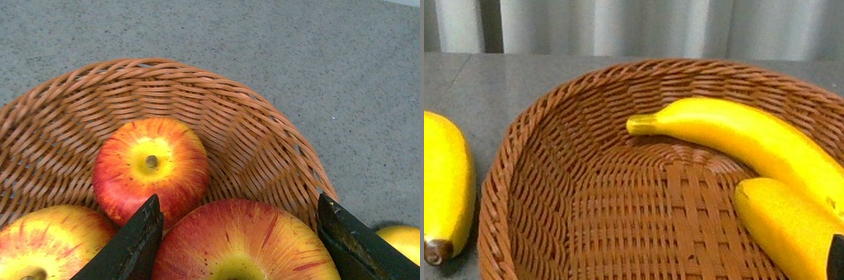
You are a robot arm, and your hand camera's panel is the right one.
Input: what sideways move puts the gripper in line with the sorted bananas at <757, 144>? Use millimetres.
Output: My estimate is 127 mm right.
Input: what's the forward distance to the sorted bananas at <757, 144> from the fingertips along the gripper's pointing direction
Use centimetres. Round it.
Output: That'd be 24 cm.
